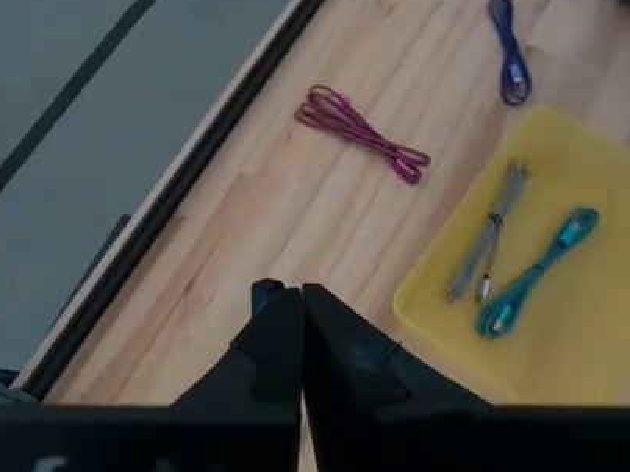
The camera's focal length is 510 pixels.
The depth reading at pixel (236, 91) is 604mm.
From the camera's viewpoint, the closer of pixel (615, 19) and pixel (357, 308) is pixel (357, 308).
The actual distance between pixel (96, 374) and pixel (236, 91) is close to 360mm.
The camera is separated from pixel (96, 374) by 509mm.
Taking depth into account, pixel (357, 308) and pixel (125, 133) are 1306mm apart.
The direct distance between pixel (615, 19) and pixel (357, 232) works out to 397mm.
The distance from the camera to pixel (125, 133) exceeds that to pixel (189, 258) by 1029mm.
